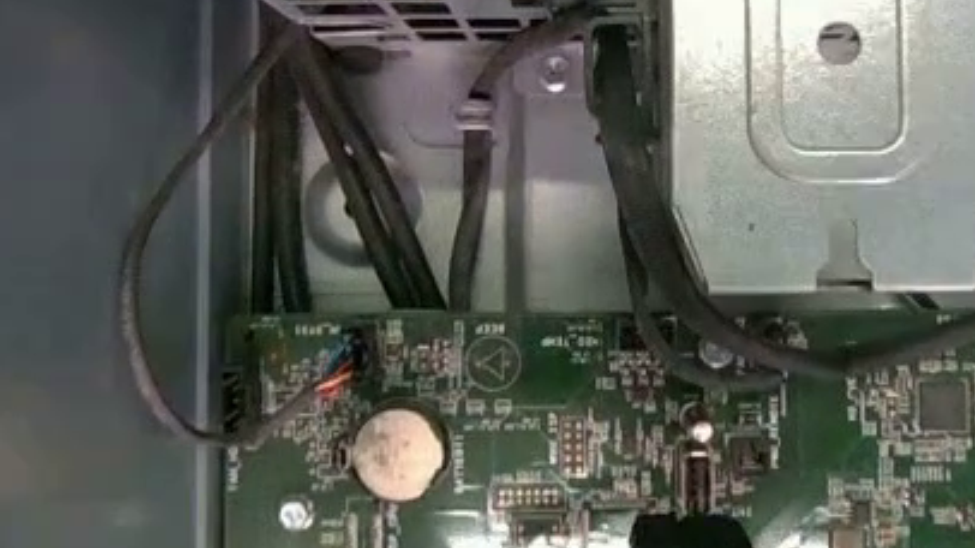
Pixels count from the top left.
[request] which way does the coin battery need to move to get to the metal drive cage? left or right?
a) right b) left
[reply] a) right
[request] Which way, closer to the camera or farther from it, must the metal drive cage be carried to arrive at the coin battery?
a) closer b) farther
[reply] b) farther
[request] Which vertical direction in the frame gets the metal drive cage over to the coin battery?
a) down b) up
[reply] a) down
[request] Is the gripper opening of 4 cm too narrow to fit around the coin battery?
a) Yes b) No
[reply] b) No
